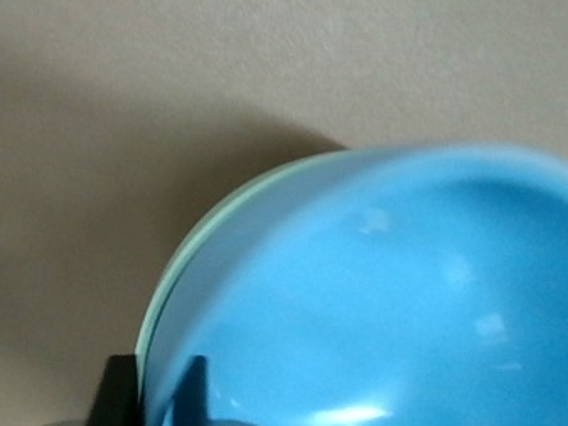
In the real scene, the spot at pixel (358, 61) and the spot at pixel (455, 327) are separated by 9.3 cm, point to point.
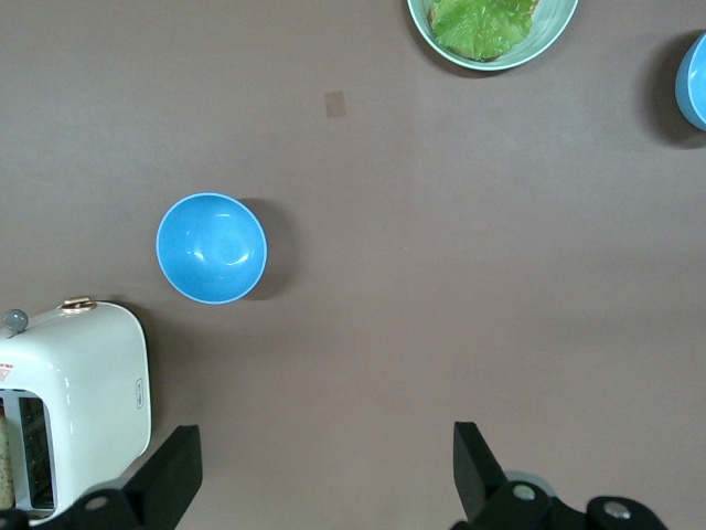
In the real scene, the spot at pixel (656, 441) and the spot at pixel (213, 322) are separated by 63.6 cm, point to point.
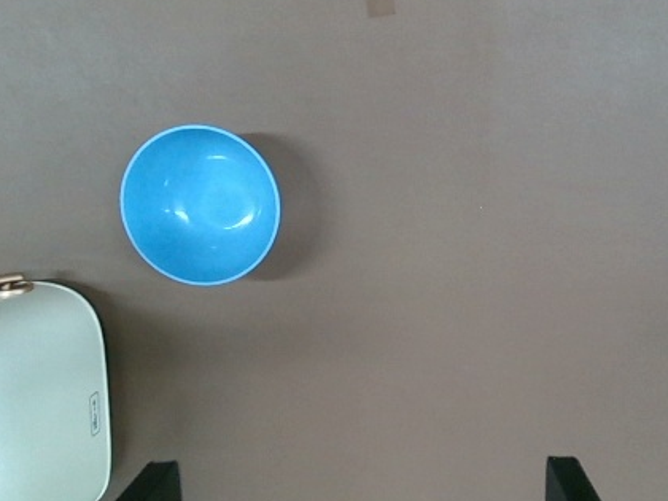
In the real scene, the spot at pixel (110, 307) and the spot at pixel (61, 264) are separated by 6.1 cm, point to point.
